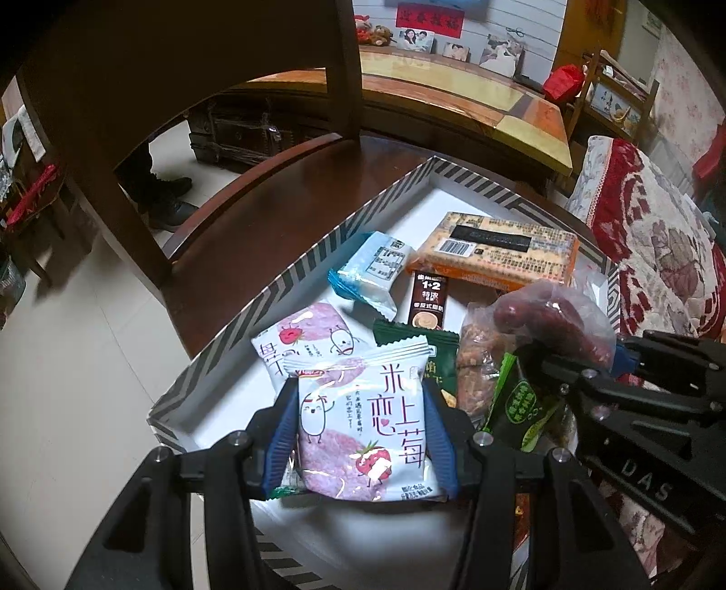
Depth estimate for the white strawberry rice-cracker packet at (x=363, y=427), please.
about 0.101 m
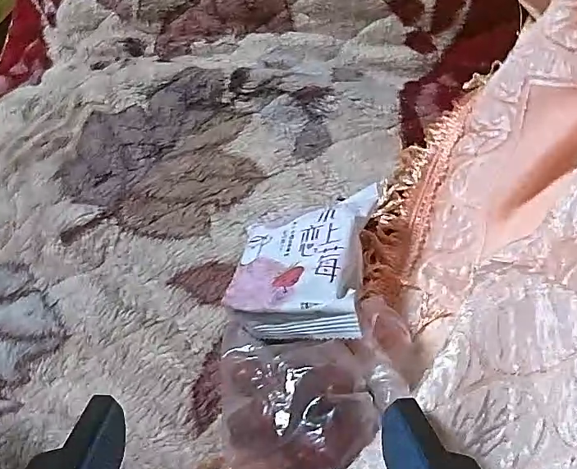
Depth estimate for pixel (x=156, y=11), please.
about 0.355 m
